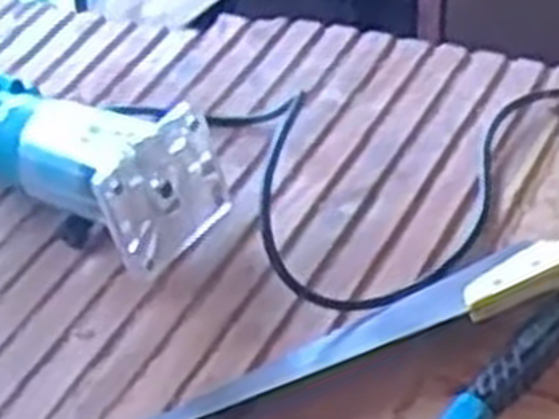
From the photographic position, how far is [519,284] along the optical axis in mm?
714

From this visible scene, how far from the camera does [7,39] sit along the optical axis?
109.7cm

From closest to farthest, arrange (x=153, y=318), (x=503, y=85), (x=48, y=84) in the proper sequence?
(x=153, y=318) → (x=503, y=85) → (x=48, y=84)

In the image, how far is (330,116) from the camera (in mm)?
948

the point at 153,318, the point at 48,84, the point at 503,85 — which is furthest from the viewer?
the point at 48,84

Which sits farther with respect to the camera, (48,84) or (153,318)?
(48,84)

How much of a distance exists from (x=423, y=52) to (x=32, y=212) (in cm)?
32.2

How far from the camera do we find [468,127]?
89.7 cm

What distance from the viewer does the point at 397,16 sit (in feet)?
7.868

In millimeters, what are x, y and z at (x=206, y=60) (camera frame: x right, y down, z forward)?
(-57, -117, 1020)

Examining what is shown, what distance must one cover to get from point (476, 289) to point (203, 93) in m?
0.354

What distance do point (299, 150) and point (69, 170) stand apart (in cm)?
17.5

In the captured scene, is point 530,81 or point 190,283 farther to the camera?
point 530,81

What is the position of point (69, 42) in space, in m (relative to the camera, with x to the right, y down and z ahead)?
(-0.175, -0.139, 1.092)

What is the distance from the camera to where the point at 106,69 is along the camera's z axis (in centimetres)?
103.3

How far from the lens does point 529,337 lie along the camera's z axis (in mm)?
704

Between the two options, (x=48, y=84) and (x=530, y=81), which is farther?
(x=48, y=84)

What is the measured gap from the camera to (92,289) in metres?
0.831

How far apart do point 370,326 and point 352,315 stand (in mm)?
14

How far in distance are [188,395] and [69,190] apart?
0.545ft

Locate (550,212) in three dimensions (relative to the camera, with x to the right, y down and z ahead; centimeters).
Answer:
(17.6, 0.2, 82.0)

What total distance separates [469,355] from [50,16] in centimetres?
56.6

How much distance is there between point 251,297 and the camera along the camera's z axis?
0.798 m
